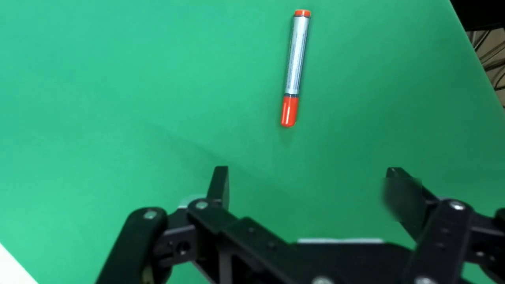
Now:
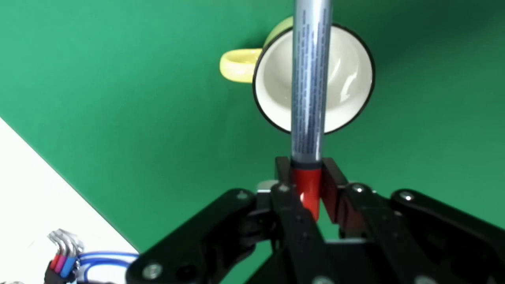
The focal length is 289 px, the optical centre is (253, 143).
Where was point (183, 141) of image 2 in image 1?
out of view
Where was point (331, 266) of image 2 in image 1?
on the gripper
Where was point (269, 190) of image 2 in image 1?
on the gripper
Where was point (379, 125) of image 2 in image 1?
out of view
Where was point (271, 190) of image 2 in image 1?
on the gripper
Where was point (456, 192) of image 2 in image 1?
out of view
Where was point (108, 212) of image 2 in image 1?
out of view
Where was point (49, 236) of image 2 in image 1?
out of view
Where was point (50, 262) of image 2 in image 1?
out of view
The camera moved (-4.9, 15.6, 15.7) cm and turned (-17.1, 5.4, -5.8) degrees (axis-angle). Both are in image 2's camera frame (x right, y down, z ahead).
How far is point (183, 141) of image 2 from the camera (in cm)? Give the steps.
In image 1: out of view, so can't triangulate
Depth ≈ 37.7 cm
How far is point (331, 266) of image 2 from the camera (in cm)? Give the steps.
In image 1: it moves with the camera, so can't triangulate
Depth ≈ 7.5 cm
